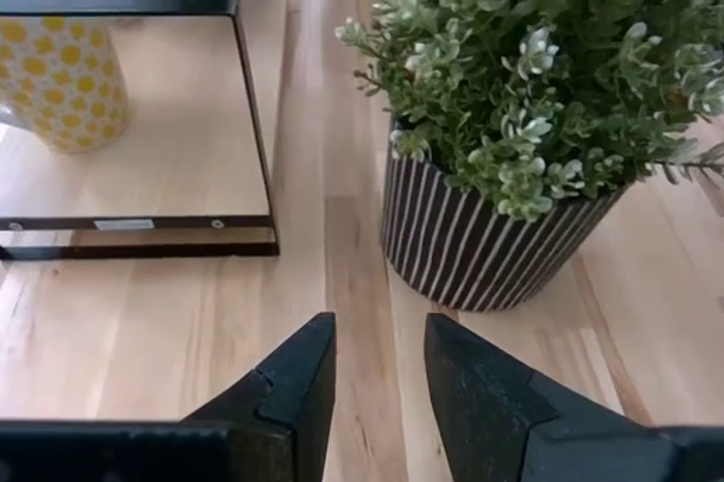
- When the potted plant near (548, 91) is dragged toward the photo's centre, which side of it leads, left or right?
- Left.
- To line the potted plant near (548, 91) up horizontally with the yellow-dotted mug near (42, 57) in the image, which way should it not slide, right or left?
- Right.
- In a depth image where larger numbers mean farther from the camera, which would have the larger value, the potted plant near (548, 91) or the yellow-dotted mug near (42, 57)?
- The yellow-dotted mug.
